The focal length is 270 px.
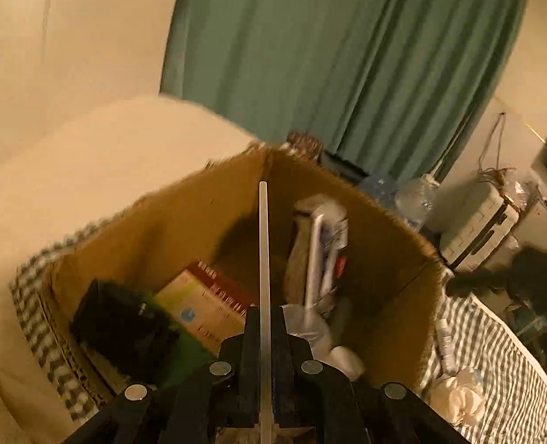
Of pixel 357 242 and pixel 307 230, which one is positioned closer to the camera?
pixel 307 230

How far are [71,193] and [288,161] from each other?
0.340 meters

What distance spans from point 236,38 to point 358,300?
937 millimetres

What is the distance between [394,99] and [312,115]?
25.92 inches

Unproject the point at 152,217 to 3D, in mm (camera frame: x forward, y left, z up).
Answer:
(194, 93, 5)

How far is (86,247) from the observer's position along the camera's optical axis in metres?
0.145

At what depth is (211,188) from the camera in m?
0.244

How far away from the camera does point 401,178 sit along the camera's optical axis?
1.957 m

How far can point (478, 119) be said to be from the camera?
1375 millimetres

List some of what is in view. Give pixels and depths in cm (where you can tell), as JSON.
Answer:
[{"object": "black block", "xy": [118, 324]}, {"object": "open cardboard box", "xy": [396, 253], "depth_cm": 25.8}, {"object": "thin white stick", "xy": [264, 262]}]

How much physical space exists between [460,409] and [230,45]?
1121 millimetres

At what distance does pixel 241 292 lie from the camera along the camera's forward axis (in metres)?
0.279

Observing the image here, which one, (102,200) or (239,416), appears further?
(102,200)

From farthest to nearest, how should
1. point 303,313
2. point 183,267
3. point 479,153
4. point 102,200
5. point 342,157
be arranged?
point 342,157 → point 479,153 → point 102,200 → point 183,267 → point 303,313

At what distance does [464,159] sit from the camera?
5.039 ft

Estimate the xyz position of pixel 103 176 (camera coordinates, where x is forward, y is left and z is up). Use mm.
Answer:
(392, 285, 84)

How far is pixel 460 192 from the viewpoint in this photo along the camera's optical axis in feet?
5.341

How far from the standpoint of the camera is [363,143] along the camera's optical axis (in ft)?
6.666
